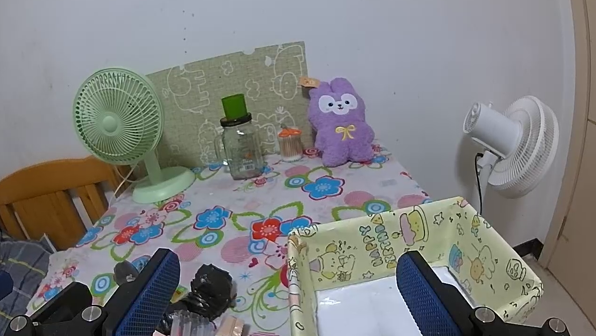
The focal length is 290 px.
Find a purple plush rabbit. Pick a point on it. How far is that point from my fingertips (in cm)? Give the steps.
Where the fingertips would meet: pixel (289, 253), depth: about 12.9 cm
Purple plush rabbit: pixel (335, 108), depth: about 64.4 cm
Ahead = object depth - fingertip depth = 64.4 - 12.9 = 51.5 cm
Right of the fingertips: about 10.8 cm
Down from the fingertips: about -18.4 cm
Straight-line distance = sqrt(ahead^2 + right^2 + down^2) = sqrt(51.5^2 + 10.8^2 + (-18.4)^2) = 55.7 cm
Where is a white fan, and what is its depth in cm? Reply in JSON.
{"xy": [521, 138], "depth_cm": 56.2}
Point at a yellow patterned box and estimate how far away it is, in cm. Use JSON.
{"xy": [343, 253], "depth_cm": 28.8}
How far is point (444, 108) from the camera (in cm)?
74.6
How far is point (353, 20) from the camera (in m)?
0.65
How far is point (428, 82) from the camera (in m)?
0.72
